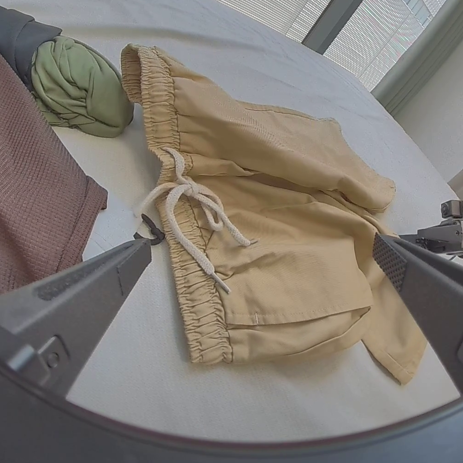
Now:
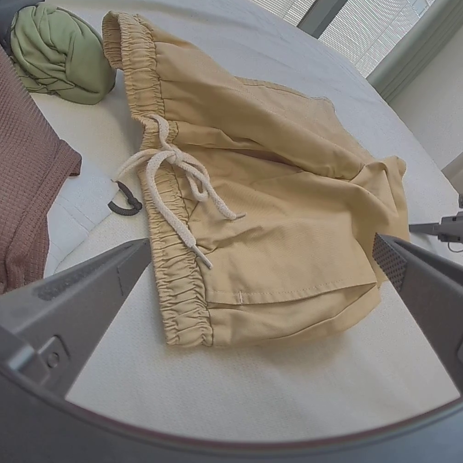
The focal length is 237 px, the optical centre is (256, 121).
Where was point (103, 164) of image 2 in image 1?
[126, 198]
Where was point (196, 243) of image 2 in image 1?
[214, 270]
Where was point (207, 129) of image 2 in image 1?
[219, 161]
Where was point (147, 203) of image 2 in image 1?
[167, 234]
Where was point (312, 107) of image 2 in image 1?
[318, 129]
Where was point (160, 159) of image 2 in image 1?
[178, 193]
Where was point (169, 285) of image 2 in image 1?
[192, 309]
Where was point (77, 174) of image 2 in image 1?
[104, 209]
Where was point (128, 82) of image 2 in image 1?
[146, 115]
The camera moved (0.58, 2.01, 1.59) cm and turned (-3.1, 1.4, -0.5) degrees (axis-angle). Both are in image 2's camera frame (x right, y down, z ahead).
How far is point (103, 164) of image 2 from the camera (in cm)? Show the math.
Same point in image 1: (126, 198)
Lens distortion: too large to triangulate
Depth by eye ≈ 17.1 cm
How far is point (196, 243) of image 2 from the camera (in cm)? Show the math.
Same point in image 1: (214, 270)
Lens distortion: too large to triangulate
Depth by eye ≈ 15.7 cm
